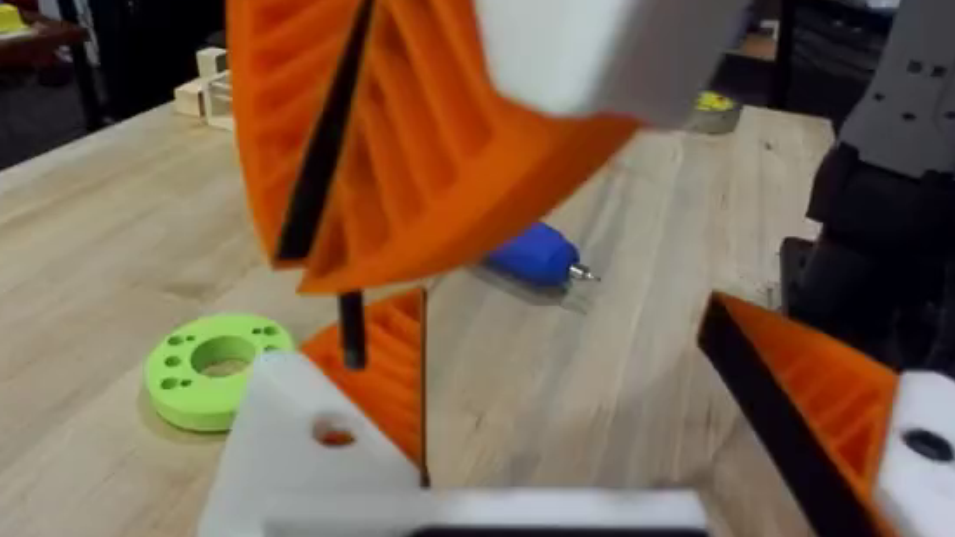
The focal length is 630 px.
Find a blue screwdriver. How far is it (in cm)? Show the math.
Pixel: (533, 258)
Edges: (536, 285), (557, 231)
Size in the image = sqrt((557 - 536)^2 + (285 - 231)^2) = 58 px
True size: about 4.2 cm
Distance from the camera = focal length * true size / size in the image = 630 * 4.2 / 58 = 45.6 cm
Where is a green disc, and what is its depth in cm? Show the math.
Pixel: (202, 358)
Edges: (165, 420), (251, 315)
Size in the image = sqrt((251 - 165)^2 + (420 - 315)^2) = 136 px
True size: about 8.5 cm
Distance from the camera = focal length * true size / size in the image = 630 * 8.5 / 136 = 39.4 cm
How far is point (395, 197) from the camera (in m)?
0.11
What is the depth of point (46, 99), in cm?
310.1
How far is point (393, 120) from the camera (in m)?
0.11
